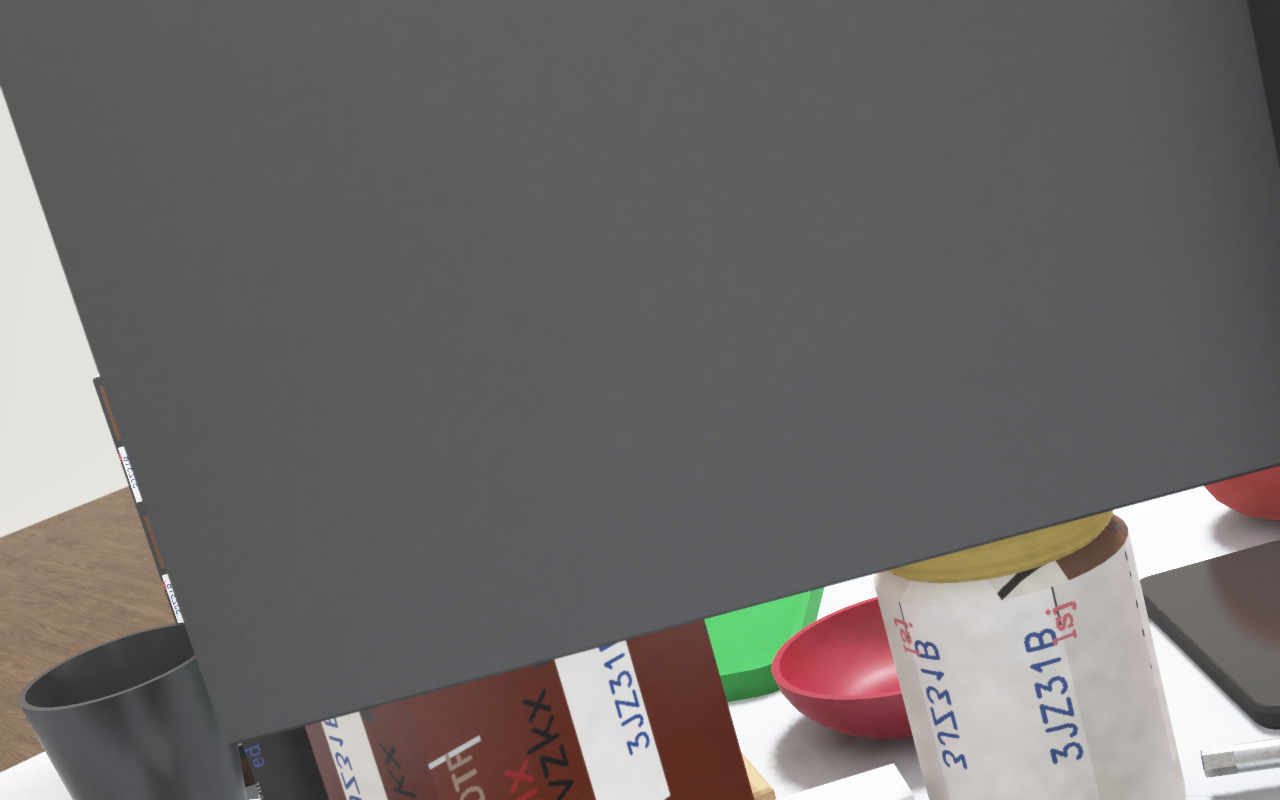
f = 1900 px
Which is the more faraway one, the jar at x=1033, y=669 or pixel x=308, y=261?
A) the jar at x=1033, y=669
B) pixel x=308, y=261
A
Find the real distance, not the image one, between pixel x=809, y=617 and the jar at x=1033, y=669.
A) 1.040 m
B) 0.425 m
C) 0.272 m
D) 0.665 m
C
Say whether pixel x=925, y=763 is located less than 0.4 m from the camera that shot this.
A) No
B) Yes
A
